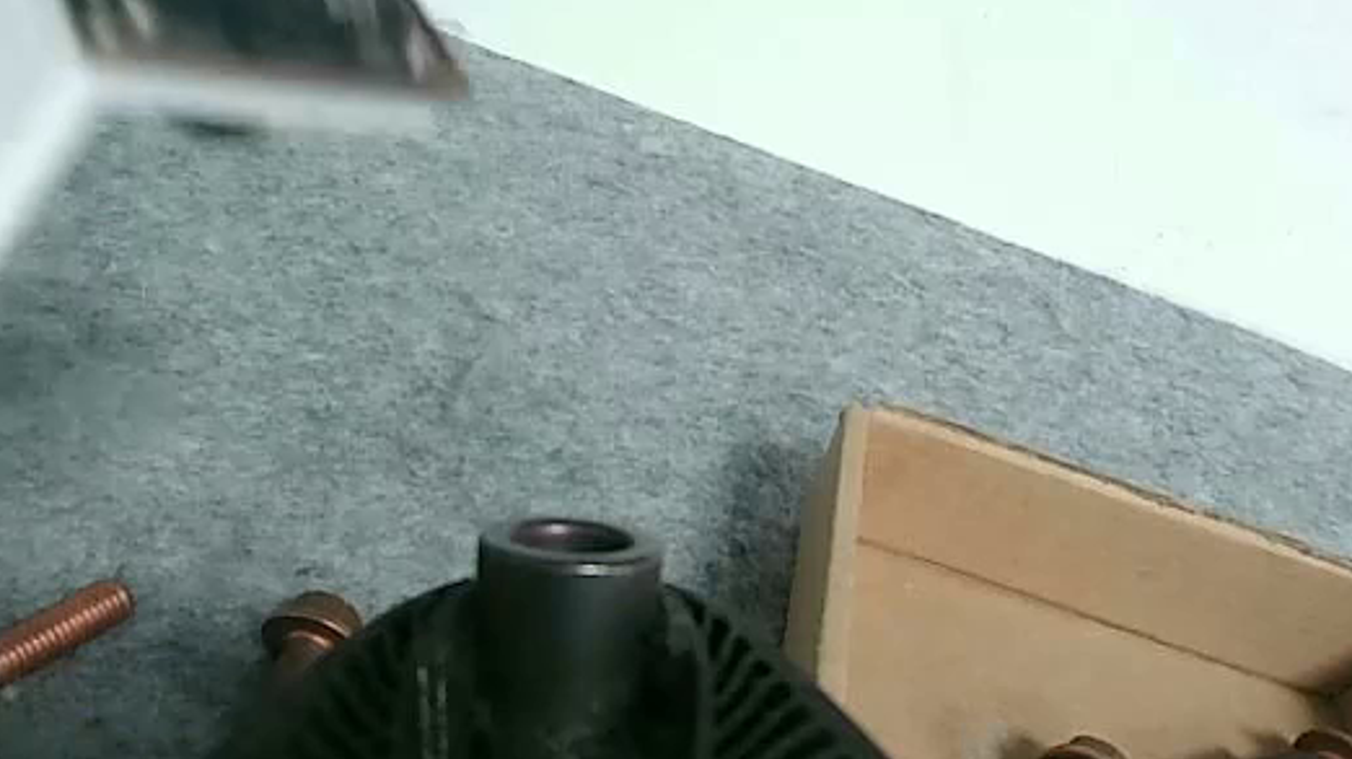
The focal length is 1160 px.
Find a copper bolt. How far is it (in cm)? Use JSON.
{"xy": [314, 623], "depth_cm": 22.6}
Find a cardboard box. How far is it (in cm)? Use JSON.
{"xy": [998, 604], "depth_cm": 29.3}
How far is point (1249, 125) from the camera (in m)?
0.408
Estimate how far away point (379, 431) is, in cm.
28.8
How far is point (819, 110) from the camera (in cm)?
44.4
